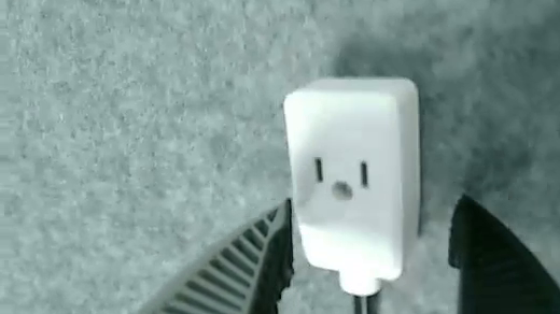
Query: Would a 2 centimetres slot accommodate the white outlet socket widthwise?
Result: nope
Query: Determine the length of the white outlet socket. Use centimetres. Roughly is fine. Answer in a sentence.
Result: Judging from the image, the white outlet socket is about 7 centimetres long.
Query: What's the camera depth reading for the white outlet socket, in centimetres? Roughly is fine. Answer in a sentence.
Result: The z-distance from the camera to the white outlet socket is 13 centimetres.
